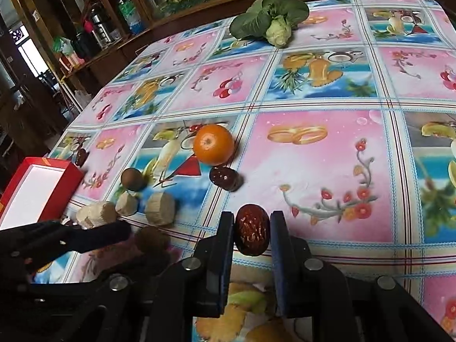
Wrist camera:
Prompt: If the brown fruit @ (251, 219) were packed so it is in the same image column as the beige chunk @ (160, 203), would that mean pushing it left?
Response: yes

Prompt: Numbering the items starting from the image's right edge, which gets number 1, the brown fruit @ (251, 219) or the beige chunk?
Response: the brown fruit

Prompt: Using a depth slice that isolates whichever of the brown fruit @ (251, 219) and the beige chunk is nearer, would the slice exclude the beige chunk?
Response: yes

